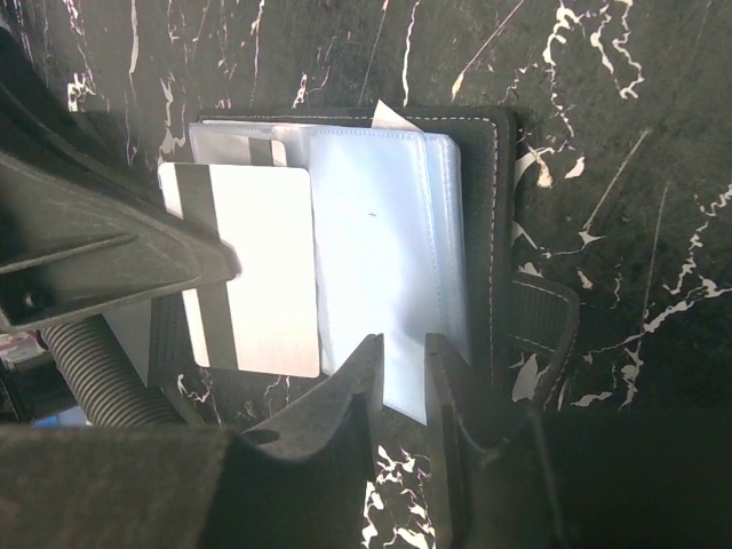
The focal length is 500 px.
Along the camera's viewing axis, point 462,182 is 130 mm out.
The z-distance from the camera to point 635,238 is 106 mm.
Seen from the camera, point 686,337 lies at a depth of 103 mm.
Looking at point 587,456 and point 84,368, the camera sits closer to point 587,456.
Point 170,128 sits 259 mm from the camera.
